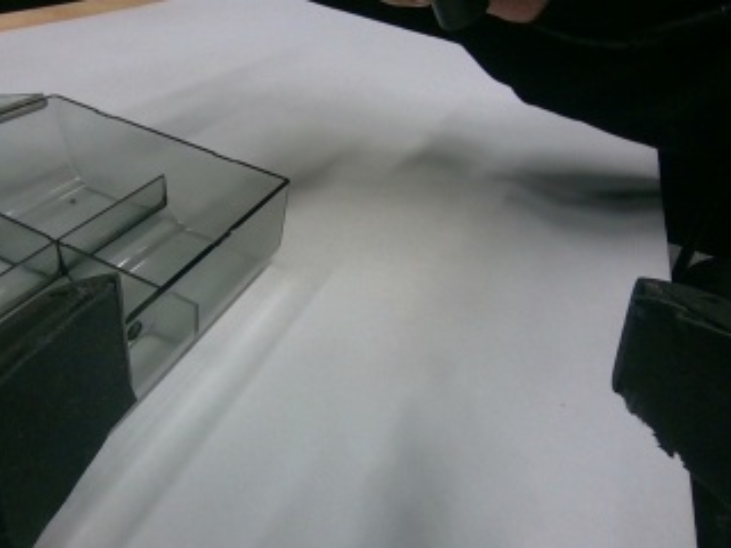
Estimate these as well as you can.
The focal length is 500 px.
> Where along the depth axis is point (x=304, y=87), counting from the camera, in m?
about 0.392 metres
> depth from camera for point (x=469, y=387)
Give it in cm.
about 19.1 centimetres
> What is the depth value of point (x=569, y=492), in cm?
about 16.6 centimetres
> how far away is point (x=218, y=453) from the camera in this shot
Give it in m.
about 0.149 metres
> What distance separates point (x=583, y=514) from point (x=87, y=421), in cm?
about 15.3 centimetres
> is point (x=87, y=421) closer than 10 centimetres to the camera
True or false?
true
